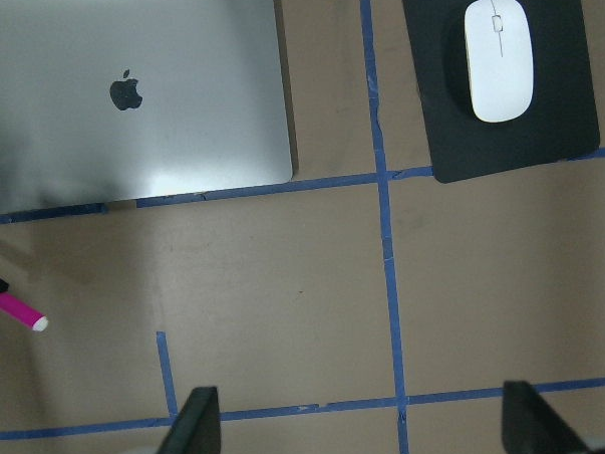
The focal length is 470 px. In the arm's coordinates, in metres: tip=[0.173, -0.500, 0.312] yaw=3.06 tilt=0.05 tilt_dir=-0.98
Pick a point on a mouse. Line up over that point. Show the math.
Mouse: at (496, 22)
Going straight down, the gripper lands at: (345, 259)
Offset right in the image ≈ 0.141 m
Offset up in the image ≈ 0.216 m
Image right, in the arm's axes = (cos(yaw), sin(yaw)) = (cos(3.06), sin(3.06)) = (-0.997, 0.082)
Image up, in the arm's axes = (-sin(yaw), cos(yaw)) = (-0.082, -0.997)
Move = offset right · image right + offset up · image up = 0.141 · (-0.997, 0.082) + 0.216 · (-0.082, -0.997) = (-0.158, -0.204) m
Goal = tip + move = (0.173, -0.500) + (-0.158, -0.204) = (0.015, -0.704) m
Distance to move = √((-0.158)² + (-0.204)²) = 0.258 m
Already lined up (within 0.02 m)? 0.258 ≥ 0.02, so no
